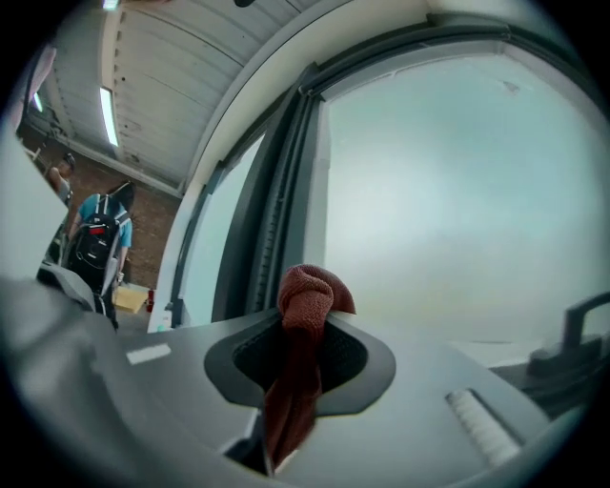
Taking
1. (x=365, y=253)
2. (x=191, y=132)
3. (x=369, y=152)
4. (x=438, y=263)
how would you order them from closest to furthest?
(x=438, y=263), (x=365, y=253), (x=369, y=152), (x=191, y=132)

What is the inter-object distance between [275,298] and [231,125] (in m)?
1.814

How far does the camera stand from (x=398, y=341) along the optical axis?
0.135 meters

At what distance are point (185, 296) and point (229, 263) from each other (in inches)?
64.01

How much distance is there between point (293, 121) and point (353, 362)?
0.495m

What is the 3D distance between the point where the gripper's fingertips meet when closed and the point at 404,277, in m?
0.140

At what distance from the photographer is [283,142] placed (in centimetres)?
31.9

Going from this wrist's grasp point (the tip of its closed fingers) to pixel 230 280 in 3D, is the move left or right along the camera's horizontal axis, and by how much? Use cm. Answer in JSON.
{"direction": "left", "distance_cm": 11.3}

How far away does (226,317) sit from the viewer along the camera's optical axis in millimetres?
194

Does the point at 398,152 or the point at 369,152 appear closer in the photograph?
the point at 398,152

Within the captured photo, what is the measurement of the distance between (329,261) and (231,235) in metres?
0.190

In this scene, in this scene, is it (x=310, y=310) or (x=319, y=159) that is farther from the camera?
(x=319, y=159)

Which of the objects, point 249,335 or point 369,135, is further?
point 369,135

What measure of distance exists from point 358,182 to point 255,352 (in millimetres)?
275

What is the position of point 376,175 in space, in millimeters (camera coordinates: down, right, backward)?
(-112, 124, -223)

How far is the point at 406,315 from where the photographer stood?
14.1cm

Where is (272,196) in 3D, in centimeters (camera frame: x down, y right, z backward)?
(-8.2, -6.2, -25.9)

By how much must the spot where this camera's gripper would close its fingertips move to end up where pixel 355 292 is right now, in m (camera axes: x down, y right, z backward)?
(0.020, 0.079, -0.086)

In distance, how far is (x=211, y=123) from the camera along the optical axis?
1201 millimetres

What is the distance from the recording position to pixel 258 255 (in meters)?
0.226

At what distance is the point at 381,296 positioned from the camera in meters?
0.168

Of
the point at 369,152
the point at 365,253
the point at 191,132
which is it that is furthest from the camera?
the point at 191,132

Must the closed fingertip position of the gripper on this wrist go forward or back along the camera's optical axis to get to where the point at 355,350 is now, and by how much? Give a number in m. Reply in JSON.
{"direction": "back", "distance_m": 0.045}

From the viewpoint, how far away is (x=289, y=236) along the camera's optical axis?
25.1cm

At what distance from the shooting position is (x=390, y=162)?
0.694ft

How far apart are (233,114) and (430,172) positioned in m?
1.751

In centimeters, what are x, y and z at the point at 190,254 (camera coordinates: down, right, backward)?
(15.5, -134.1, -141.3)
